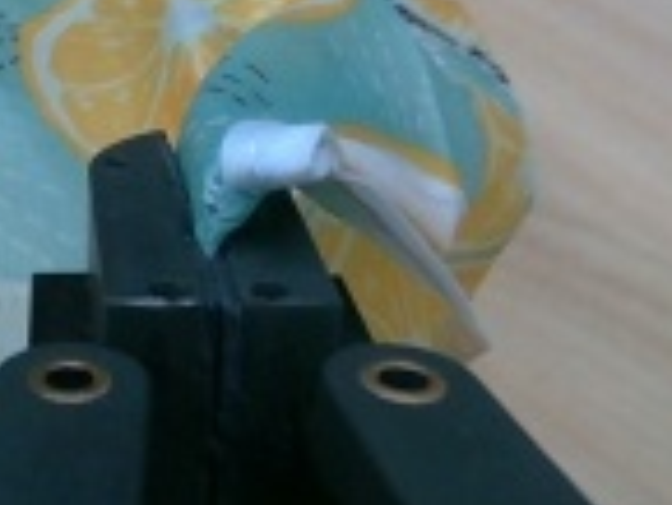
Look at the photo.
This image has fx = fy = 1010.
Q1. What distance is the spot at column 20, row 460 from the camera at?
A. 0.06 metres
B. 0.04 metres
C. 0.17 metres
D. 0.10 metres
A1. A

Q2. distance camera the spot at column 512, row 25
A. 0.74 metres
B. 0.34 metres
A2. B

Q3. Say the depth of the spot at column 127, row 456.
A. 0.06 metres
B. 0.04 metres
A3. A

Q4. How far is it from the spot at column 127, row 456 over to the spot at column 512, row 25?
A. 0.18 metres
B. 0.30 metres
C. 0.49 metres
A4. B

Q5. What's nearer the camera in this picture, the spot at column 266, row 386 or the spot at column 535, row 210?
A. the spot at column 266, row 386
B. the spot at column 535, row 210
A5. A

